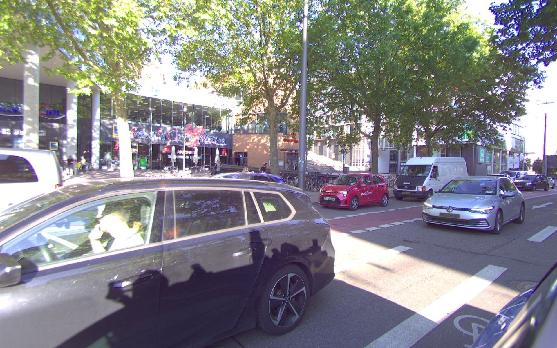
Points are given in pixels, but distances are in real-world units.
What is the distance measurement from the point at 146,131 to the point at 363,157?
51.3m

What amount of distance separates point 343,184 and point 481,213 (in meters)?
5.31

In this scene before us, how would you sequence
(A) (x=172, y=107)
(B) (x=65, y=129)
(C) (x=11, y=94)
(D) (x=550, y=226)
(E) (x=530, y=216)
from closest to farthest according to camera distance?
(D) (x=550, y=226), (E) (x=530, y=216), (B) (x=65, y=129), (C) (x=11, y=94), (A) (x=172, y=107)

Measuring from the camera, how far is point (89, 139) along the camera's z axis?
35.6m

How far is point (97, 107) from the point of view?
34.2m

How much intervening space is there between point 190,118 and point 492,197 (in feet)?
138

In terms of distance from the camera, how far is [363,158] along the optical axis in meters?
74.6

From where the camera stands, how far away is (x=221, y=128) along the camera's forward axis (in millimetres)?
47962

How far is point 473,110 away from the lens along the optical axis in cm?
2856

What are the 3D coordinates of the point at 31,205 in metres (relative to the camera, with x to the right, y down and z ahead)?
(-1.62, 0.23, 1.91)

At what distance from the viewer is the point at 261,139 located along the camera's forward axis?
4506 cm

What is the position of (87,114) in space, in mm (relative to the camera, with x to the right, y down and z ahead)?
(-22462, -6496, 34493)

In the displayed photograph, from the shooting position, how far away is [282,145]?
4520cm

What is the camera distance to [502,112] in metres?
29.7

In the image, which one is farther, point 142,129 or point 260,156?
point 260,156

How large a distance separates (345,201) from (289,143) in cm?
3471

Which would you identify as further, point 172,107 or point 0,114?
point 172,107

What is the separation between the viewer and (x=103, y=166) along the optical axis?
3562 cm

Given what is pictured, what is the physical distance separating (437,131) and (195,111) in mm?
36137

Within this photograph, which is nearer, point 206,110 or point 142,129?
point 142,129

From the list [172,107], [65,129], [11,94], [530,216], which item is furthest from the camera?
[172,107]

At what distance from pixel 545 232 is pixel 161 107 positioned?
40.7 meters

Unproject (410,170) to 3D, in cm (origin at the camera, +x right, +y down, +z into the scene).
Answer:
(813, 0, 1725)
